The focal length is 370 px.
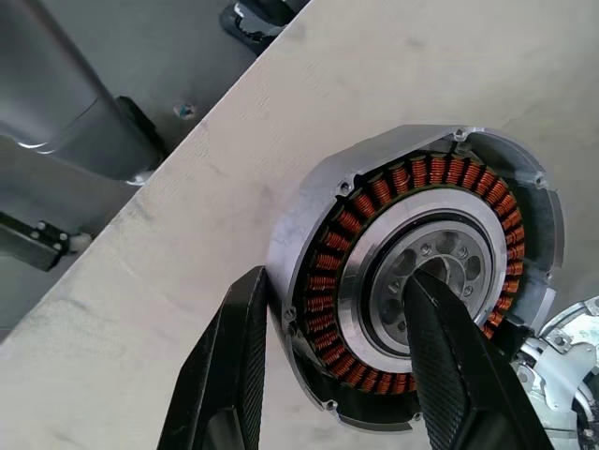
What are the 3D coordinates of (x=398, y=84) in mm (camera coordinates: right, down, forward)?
(36, -48, 128)

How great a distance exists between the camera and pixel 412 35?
0.127m

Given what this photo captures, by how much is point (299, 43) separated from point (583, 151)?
12.2 centimetres

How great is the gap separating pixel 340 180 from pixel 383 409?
0.065 m

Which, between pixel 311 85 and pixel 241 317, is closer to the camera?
pixel 241 317

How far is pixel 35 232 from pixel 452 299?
809 millimetres

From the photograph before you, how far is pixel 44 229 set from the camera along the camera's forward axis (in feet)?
2.298

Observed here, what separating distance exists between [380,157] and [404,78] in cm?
6.0

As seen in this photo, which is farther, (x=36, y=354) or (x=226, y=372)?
(x=36, y=354)

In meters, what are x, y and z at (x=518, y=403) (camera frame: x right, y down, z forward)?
(0.037, 0.030, 0.061)

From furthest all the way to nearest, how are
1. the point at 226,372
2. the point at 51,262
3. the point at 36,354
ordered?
the point at 51,262 > the point at 36,354 > the point at 226,372

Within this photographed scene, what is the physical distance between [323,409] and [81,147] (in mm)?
326

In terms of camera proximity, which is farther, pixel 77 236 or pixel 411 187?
pixel 77 236

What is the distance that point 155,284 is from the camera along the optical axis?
119mm

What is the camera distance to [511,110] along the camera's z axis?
0.138 metres

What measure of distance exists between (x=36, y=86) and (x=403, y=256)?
0.281 m

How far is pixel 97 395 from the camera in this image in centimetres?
12.1

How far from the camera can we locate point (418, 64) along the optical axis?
129mm

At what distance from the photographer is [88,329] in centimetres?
11.7

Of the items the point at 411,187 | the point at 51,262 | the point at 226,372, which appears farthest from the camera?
the point at 51,262

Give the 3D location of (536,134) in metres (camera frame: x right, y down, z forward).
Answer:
(0.094, -0.034, 0.142)

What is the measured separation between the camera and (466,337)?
72mm

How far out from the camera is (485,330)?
0.378ft
